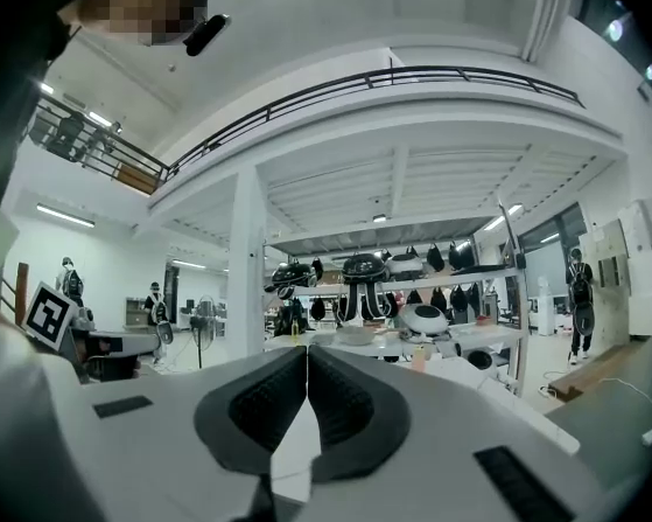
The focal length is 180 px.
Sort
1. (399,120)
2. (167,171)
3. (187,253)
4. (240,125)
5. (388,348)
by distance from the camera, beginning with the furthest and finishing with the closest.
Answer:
(187,253) → (167,171) → (240,125) → (399,120) → (388,348)

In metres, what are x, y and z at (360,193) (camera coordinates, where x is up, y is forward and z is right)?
(1.031, 2.600, 0.542)

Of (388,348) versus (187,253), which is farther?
(187,253)

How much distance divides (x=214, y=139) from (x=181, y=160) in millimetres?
947

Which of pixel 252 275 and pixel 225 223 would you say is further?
pixel 225 223

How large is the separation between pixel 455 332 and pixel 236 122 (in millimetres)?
3711

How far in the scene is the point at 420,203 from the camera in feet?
9.40

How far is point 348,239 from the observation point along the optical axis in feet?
4.90

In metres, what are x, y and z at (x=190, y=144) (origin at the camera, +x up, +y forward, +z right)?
(3.005, 3.256, -3.350)

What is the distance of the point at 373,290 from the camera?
3.483ft

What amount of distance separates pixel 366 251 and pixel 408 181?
137.6 cm

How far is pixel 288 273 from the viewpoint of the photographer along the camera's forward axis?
145.4cm

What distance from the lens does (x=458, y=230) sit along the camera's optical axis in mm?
1325

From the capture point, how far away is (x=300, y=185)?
2.33 meters

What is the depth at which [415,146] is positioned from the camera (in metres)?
1.67

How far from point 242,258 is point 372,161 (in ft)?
5.93

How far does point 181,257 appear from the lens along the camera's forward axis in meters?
3.94

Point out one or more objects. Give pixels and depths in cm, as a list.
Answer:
- shelf (402, 335): 117.4 cm
